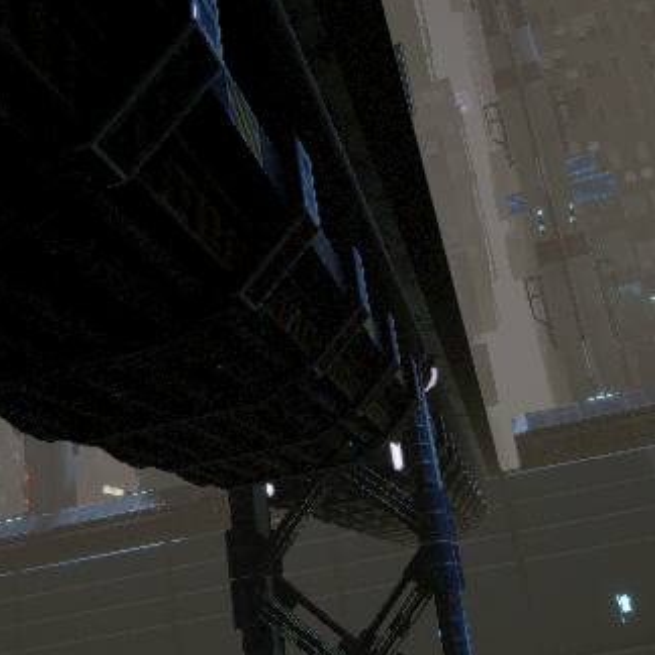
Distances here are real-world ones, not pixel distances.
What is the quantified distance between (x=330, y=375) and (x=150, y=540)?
20.9 meters

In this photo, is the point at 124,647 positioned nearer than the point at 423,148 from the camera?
Yes

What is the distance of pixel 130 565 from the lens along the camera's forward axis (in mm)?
23024

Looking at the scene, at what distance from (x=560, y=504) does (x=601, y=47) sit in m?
30.0

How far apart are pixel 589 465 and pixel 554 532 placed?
2.44 metres

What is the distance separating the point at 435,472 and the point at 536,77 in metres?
27.3

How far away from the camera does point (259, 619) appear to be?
26.4ft

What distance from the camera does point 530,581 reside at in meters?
18.7

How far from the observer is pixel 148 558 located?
22.9 m

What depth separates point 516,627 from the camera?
1852cm

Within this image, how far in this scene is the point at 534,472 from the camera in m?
20.0

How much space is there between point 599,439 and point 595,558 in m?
4.00

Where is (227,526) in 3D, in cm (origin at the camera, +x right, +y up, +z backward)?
(-348, -721, -2293)

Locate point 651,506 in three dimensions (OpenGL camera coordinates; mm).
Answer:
(10223, -5598, -18556)

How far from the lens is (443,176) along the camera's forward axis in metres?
43.1

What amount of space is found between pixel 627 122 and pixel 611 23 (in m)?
6.99

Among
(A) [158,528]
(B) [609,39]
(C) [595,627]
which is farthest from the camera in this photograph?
(B) [609,39]

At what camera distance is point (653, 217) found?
111 feet

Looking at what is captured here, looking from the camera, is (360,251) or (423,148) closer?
(360,251)

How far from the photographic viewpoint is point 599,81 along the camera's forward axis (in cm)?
3771

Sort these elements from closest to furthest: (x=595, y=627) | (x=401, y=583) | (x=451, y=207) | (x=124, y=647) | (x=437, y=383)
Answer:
1. (x=401, y=583)
2. (x=437, y=383)
3. (x=595, y=627)
4. (x=124, y=647)
5. (x=451, y=207)

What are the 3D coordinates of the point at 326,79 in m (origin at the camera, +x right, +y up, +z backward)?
(0.04, 1.75, -5.13)

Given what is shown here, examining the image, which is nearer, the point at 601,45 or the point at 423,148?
the point at 601,45
